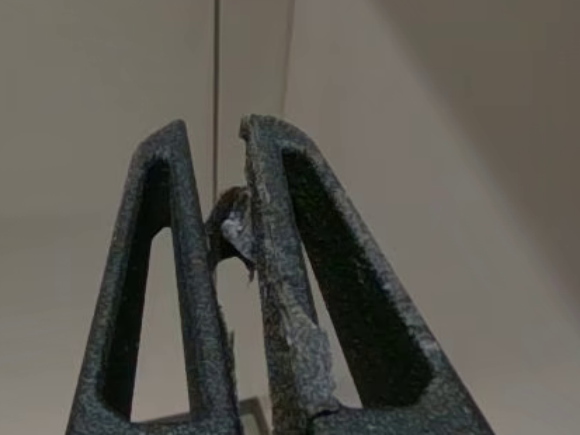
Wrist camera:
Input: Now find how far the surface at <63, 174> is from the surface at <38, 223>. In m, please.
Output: 0.054
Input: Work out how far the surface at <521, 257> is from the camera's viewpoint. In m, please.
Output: 0.386
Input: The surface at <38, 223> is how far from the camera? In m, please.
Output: 0.682
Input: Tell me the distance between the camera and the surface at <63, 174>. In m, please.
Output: 0.653
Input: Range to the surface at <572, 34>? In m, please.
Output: 0.317
